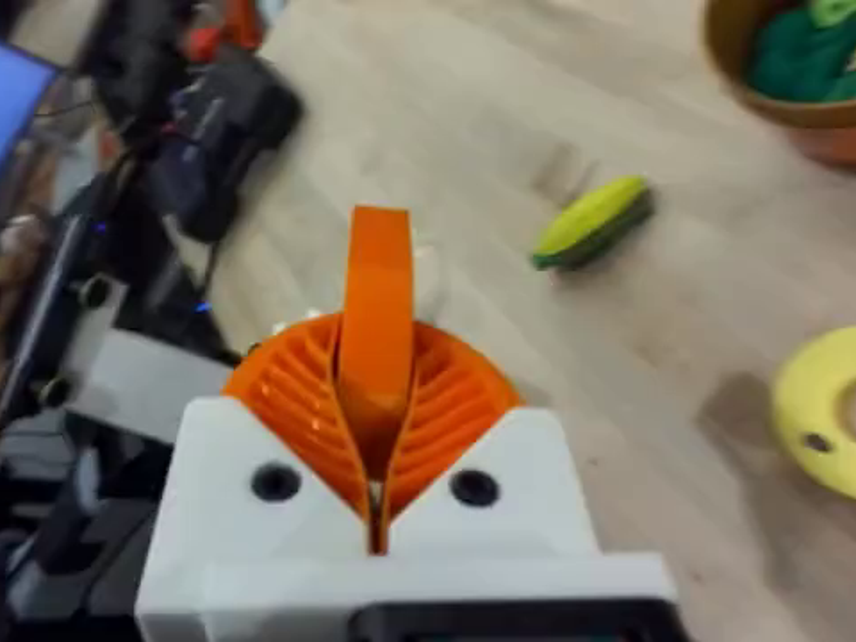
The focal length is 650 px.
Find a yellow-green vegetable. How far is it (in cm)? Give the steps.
Pixel: (592, 218)
Endpoints: (575, 202), (609, 247)
Span in pixels = sqrt((609 - 575)**2 + (247 - 202)**2) = 56 px
Physical span ~ 4.1 cm
Depth = focal length * physical span / span in pixels = 650 * 4.1 / 56 = 47.6 cm
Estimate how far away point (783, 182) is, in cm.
40.7
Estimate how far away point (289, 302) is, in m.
0.728
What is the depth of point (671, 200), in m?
0.455
